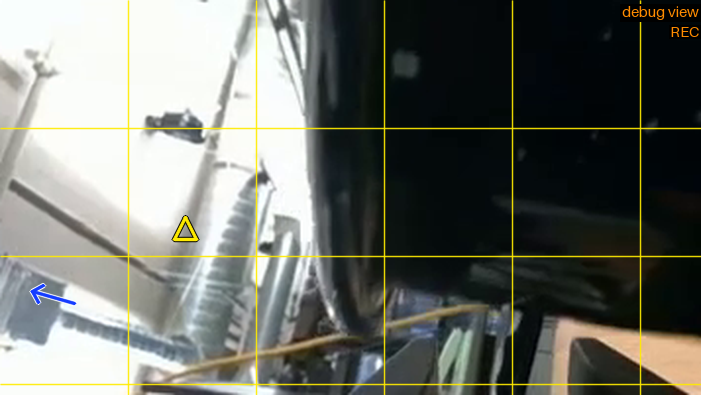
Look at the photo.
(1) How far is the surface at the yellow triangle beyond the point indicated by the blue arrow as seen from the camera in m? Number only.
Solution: 1.65
